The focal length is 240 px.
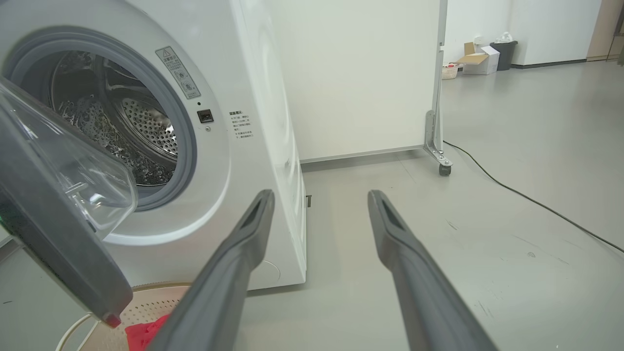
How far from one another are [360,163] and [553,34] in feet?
10.156

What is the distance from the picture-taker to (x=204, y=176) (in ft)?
1.374

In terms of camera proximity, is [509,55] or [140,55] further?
[509,55]

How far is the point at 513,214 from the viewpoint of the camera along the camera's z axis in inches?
26.13

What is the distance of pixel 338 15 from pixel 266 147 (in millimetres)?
641

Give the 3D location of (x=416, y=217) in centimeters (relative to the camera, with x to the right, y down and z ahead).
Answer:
(31.4, 6.7, 71.9)

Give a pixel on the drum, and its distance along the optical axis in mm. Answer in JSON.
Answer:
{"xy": [142, 127], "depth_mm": 438}

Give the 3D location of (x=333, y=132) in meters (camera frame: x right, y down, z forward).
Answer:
(0.086, -0.247, 0.952)

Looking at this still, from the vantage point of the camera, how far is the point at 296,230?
0.528 metres

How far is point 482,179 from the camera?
827 millimetres

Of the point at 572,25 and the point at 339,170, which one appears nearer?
the point at 339,170

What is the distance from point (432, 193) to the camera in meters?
0.807

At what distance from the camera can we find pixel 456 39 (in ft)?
8.351

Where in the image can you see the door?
(54, 234)

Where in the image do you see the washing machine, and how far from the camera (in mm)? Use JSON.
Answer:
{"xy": [253, 146], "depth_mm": 382}

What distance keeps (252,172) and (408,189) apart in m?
0.628

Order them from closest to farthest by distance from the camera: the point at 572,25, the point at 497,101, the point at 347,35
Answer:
the point at 347,35 → the point at 497,101 → the point at 572,25

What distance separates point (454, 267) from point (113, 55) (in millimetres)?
739

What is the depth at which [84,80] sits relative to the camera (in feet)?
1.218

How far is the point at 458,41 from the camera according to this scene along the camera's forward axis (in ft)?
8.386
